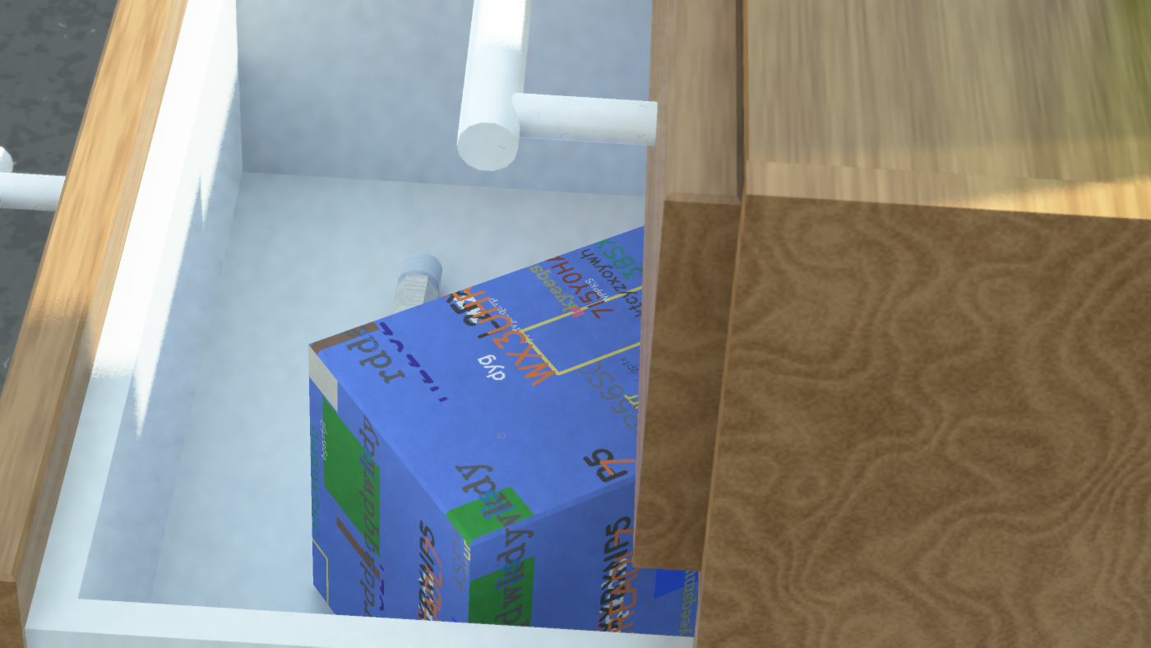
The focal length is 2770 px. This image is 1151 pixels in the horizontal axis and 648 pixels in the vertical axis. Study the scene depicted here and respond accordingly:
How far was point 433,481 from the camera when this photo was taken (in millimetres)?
519

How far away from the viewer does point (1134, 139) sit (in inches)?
16.57

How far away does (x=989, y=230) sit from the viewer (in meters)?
0.408

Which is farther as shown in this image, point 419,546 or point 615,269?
point 615,269

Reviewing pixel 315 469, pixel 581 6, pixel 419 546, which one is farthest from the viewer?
pixel 581 6

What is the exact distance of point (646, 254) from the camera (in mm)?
512

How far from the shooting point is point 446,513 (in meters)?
0.514

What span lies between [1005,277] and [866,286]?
0.067 ft

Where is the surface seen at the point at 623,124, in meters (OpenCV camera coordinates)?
(0.009, -0.036, 0.499)

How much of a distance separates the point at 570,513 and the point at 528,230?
0.593 ft

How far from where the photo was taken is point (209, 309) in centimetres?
65.4

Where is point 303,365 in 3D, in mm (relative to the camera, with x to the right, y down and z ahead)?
(-63, 10, 647)

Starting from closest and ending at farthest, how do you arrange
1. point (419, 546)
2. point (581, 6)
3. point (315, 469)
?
1. point (419, 546)
2. point (315, 469)
3. point (581, 6)

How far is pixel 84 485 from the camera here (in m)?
0.521

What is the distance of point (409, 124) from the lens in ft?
2.263

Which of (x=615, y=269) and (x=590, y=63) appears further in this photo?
(x=590, y=63)

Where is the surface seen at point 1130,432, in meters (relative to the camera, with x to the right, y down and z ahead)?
(0.087, 0.017, 0.433)

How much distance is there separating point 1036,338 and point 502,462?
5.32 inches

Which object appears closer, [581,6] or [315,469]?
[315,469]

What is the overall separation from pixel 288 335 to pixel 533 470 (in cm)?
14.7

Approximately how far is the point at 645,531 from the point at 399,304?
0.195m

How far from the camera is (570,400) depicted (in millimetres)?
538

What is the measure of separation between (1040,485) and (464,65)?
0.272 meters
